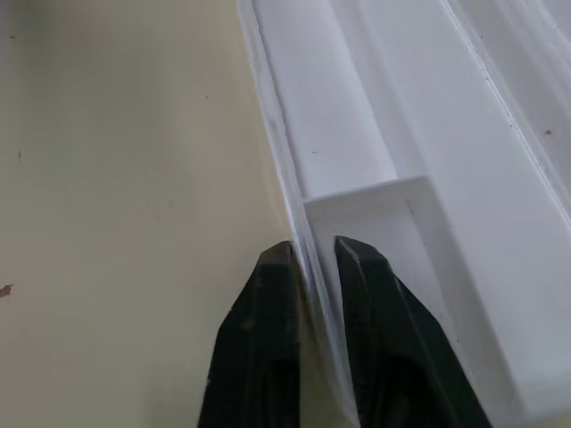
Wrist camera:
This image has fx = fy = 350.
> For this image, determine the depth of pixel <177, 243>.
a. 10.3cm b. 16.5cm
a.
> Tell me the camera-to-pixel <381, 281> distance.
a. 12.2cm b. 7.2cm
b.
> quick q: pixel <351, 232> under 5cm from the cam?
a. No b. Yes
a.
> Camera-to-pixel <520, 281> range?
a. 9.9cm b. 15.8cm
a.
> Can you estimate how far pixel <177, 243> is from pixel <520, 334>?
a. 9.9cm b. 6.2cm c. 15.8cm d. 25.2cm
a.
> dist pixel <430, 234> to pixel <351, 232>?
2.4cm
